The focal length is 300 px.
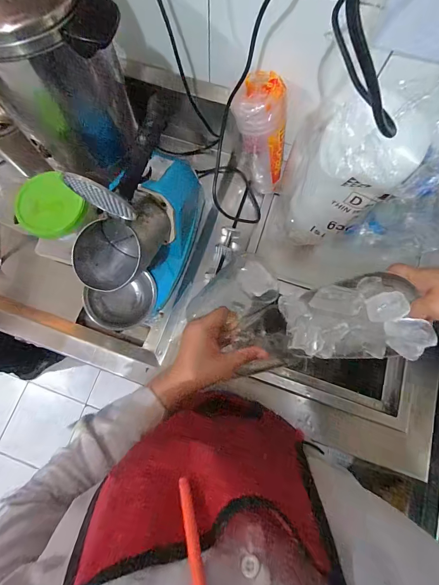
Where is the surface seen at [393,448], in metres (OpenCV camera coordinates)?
(0.334, 0.294, 0.608)

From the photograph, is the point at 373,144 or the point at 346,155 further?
the point at 346,155

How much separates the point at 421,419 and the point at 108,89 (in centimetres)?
85.6

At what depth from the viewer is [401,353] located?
376 millimetres

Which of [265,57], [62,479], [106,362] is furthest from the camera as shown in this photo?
[106,362]

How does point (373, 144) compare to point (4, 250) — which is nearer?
point (373, 144)

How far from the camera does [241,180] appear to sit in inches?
27.33

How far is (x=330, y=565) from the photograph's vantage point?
0.21 m

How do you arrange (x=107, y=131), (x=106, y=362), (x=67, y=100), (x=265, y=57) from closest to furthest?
(x=67, y=100) → (x=265, y=57) → (x=107, y=131) → (x=106, y=362)

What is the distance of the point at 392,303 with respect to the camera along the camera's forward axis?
38.6 centimetres

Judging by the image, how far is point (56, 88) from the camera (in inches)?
16.52

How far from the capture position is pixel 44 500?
0.34 meters

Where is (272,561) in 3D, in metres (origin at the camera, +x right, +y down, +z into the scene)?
(0.033, 0.167, 0.204)

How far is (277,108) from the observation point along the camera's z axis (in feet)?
1.63

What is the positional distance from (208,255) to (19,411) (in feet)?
4.32

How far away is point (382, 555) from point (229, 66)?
0.69 m

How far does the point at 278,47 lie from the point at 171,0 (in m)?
0.19

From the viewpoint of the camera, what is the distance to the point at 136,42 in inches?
21.22

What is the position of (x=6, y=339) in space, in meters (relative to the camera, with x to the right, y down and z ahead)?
(-0.797, 0.166, 1.106)

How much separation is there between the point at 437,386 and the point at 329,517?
52.2cm

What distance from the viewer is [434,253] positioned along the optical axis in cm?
65.8

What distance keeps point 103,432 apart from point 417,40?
2.262ft

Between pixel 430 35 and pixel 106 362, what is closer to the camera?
pixel 430 35
